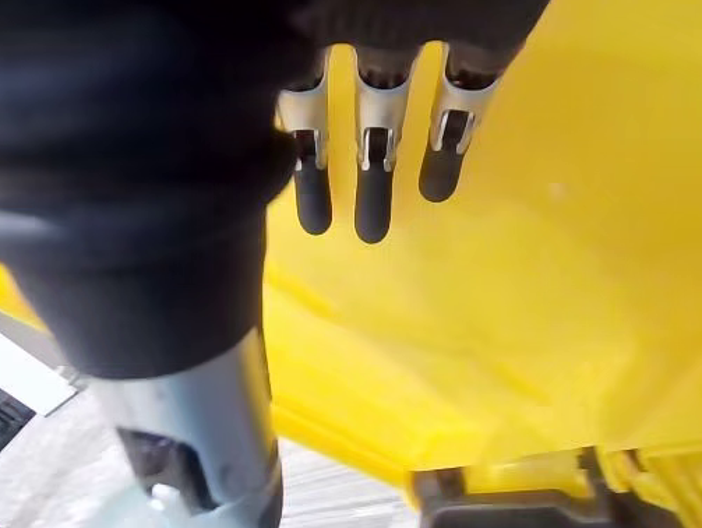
- Which sits closer to the camera, the spot at (277, 397) or the spot at (117, 120), in this frame?
- The spot at (117, 120)
- Which sits closer to the camera, the spot at (454, 27) or the spot at (438, 180), in this frame?
- The spot at (454, 27)
- Which sits closer to the camera, the spot at (395, 331) or the spot at (21, 41), in this frame?
- The spot at (21, 41)
- The spot at (300, 162) is less than 20 centimetres from camera, true? Reply YES or NO.
- YES
- What's the length of the vector from the spot at (395, 331) to the spot at (277, 397)? No need to be exact.
- 7 centimetres
